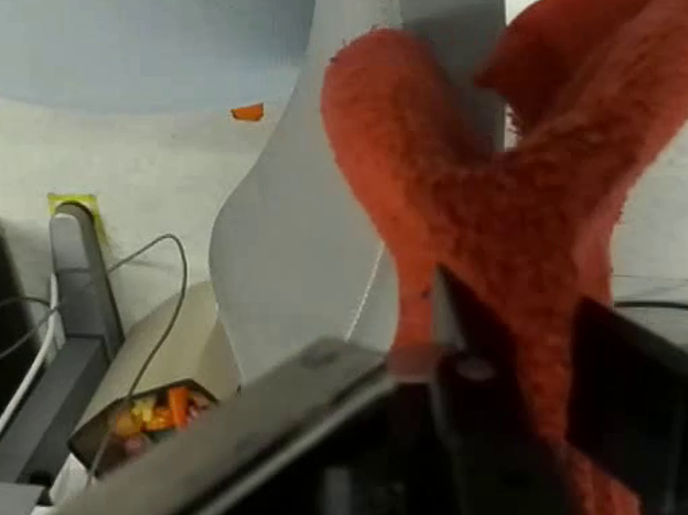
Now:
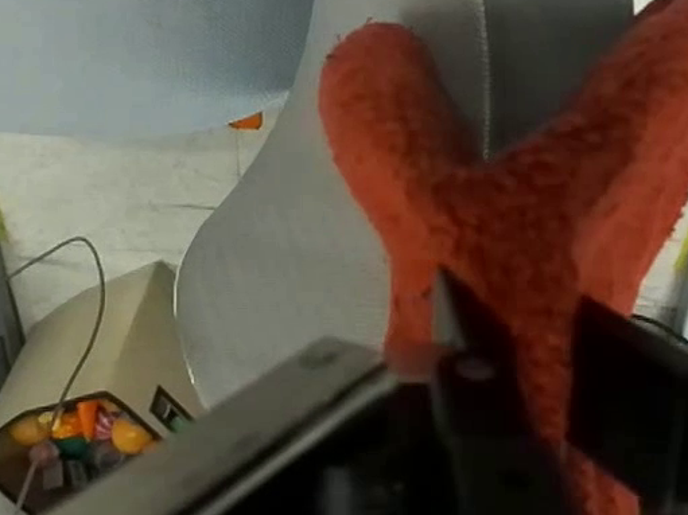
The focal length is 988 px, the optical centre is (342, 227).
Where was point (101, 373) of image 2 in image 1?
[185, 361]
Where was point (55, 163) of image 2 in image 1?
[148, 167]
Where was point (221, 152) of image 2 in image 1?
hidden
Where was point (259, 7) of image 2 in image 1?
out of view
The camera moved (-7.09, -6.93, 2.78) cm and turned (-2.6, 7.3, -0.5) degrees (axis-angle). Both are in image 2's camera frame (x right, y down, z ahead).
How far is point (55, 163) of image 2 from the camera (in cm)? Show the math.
Match in image 1: (148, 167)
Lens distortion: small
Corrected for the turn = (148, 167) rotated by (2.6, -7.3, 0.5) degrees = (13, 117)
Shift in y = 117 − 163 = -46 px
Pixels from centre = 117 − 227 = -110 px
Depth = (focal length × move down − pixels from centre × move ahead) ÷ shift = (988 × (-6.93) − (-110) × 2.78) ÷ (-46) = (-6846.84 − (-305.8)) ÷ (-46) = -6541.04 ÷ (-46) = 142.2 cm
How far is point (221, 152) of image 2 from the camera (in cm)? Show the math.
Match in image 1: hidden, so can't triangulate
Depth ≈ 135.9 cm
